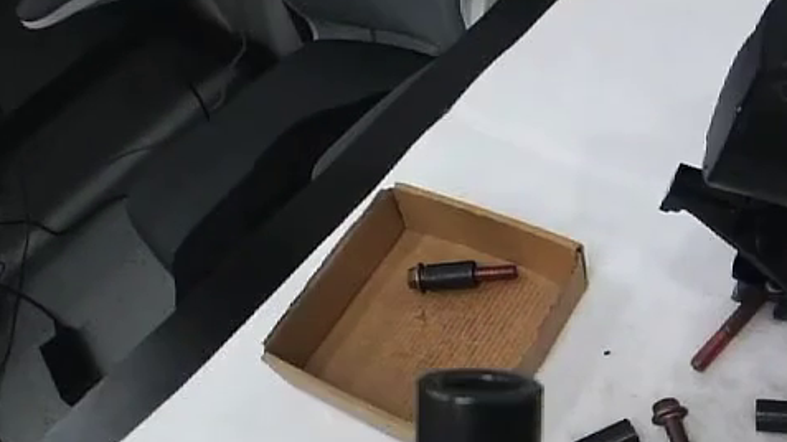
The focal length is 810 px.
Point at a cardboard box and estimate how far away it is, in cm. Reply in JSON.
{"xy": [357, 340], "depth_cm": 54.4}
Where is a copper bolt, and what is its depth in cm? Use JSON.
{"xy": [753, 300], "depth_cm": 47.4}
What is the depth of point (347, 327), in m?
0.55
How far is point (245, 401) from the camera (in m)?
0.55
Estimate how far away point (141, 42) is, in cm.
205.1
